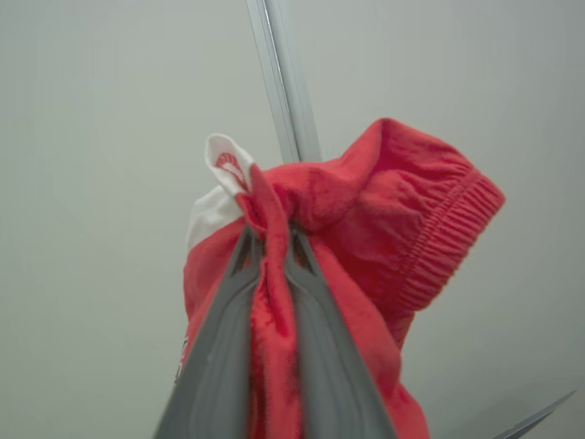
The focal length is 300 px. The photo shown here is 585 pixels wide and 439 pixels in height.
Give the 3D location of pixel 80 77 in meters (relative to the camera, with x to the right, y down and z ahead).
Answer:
(-0.293, -0.198, 0.390)

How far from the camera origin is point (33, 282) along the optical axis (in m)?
0.39

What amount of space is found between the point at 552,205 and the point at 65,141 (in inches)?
34.05

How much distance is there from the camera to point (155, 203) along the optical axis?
43.7 centimetres

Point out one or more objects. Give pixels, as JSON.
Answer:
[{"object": "white tag", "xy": [223, 165]}, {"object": "ribbed band", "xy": [451, 238]}]

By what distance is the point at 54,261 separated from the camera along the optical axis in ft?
1.32

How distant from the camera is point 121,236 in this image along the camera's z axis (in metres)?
0.43

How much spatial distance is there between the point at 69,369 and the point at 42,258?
0.546 feet

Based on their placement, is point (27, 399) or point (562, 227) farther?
point (562, 227)

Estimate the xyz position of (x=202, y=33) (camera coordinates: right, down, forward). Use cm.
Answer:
(-13.6, -28.0, 43.4)

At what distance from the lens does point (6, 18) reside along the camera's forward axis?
13.91 inches

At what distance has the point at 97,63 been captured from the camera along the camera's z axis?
15.51 inches

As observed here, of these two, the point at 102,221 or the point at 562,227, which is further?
the point at 562,227

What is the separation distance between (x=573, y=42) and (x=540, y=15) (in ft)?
0.33

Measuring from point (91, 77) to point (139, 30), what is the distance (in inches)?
3.79

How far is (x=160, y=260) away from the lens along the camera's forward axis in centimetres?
44.7

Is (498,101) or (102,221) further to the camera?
(498,101)

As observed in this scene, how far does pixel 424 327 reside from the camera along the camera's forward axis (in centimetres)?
60.0
